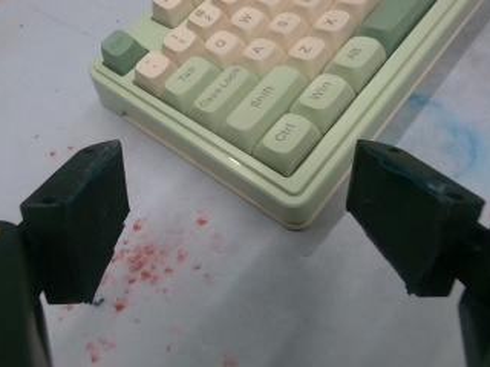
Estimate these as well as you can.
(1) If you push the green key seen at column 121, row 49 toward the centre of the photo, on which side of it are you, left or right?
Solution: left
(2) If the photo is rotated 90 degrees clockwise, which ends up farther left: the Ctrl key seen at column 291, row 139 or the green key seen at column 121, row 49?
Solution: the Ctrl key
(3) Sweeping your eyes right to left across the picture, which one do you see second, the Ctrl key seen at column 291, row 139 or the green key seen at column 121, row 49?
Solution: the green key
